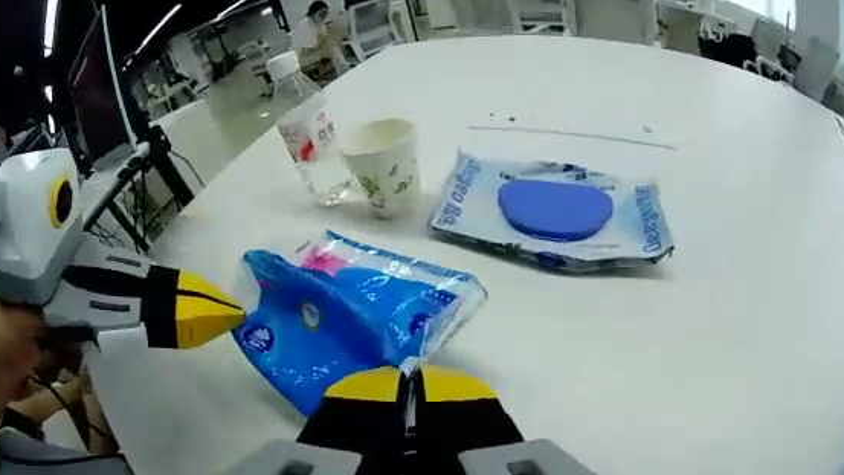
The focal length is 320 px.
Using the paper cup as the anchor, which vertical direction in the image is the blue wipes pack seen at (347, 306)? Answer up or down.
down
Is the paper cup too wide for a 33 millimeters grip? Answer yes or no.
yes
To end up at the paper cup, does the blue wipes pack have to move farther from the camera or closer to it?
farther
